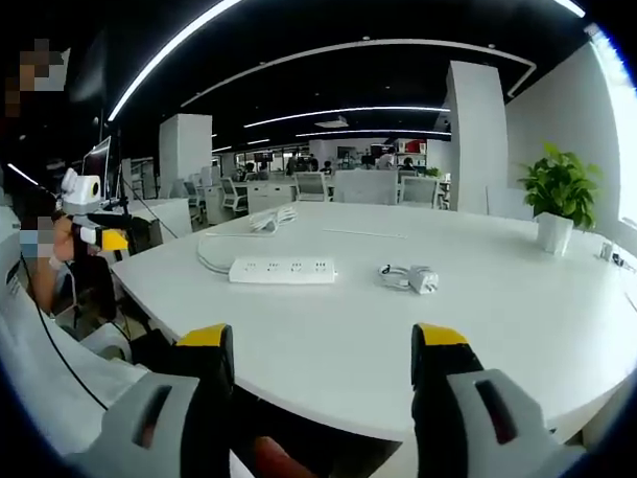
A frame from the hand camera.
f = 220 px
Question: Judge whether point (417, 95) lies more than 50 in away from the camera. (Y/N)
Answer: Y.

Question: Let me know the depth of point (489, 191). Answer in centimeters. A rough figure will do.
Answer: Somewhere near 107 cm.

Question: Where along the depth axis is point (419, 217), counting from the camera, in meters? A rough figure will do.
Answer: 0.92 m, roughly.

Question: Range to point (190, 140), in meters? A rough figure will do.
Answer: Maybe 4.10 m.

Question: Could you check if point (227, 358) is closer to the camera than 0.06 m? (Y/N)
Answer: N.

